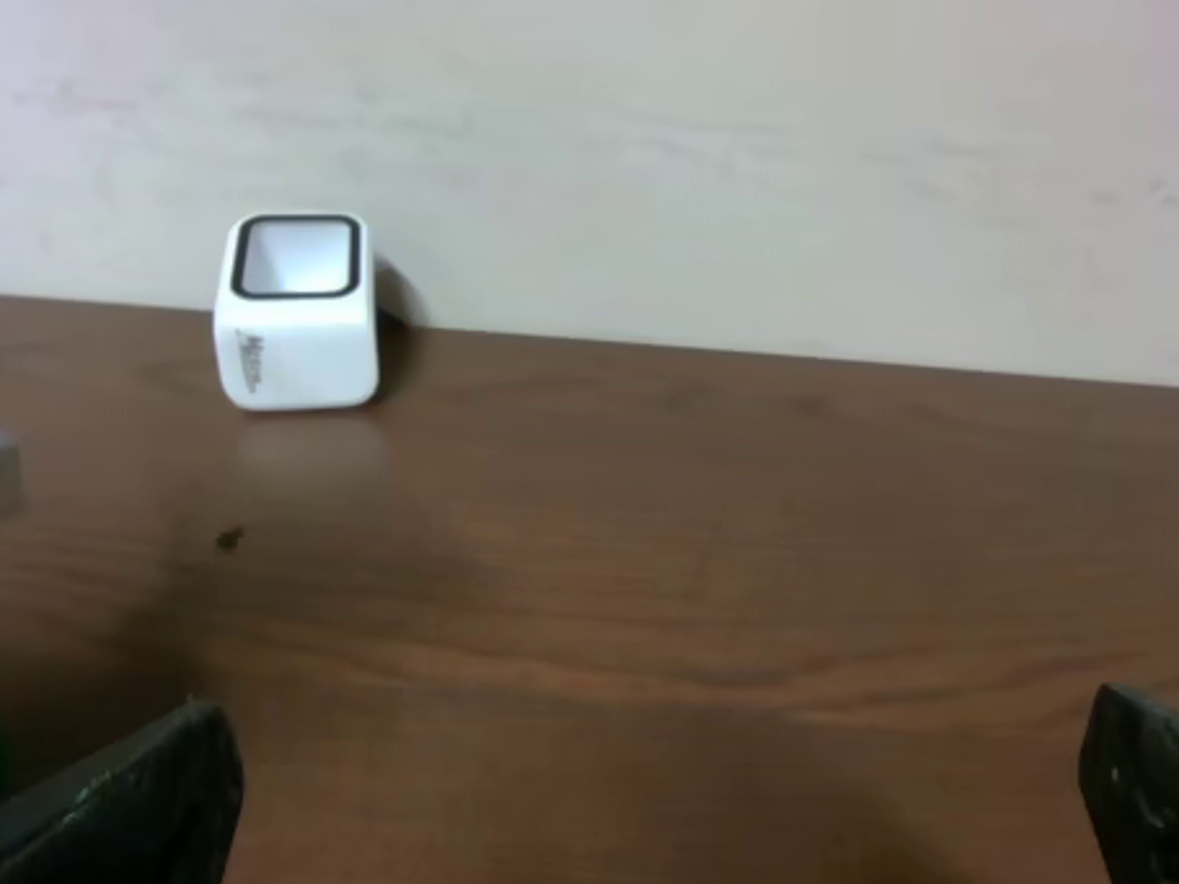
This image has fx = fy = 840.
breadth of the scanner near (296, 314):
8.6cm.
